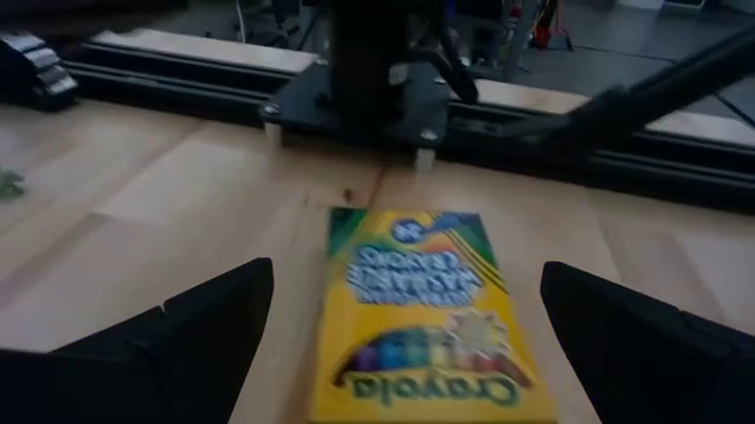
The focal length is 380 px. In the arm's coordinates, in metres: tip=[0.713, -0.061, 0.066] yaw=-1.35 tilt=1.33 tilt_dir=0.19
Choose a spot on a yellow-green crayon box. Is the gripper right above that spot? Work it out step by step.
Yellow-green crayon box: pixel (419, 318)
Going straight down, the gripper lands at: (402, 344)
Gap right in the image ≈ 0.007 m
Gap up in the image ≈ 0.012 m
Image right, in the arm's axes = (cos(yaw), sin(yaw)) = (cos(-1.35), sin(-1.35)) = (0.219, -0.976)
Image up, in the arm's axes = (-sin(yaw), cos(yaw)) = (0.976, 0.219)
Move = gap right · image right + gap up · image up = 0.007 · (0.219, -0.976) + 0.012 · (0.976, 0.219) = (0.013, -0.004) m
Goal = tip + move = (0.713, -0.061) + (0.013, -0.004) = (0.726, -0.065) m
Length of the move = √(0.013² + (-0.004)²) = 0.014 m
Lined up (within 0.02 m)? 0.014 < 0.02, so yes
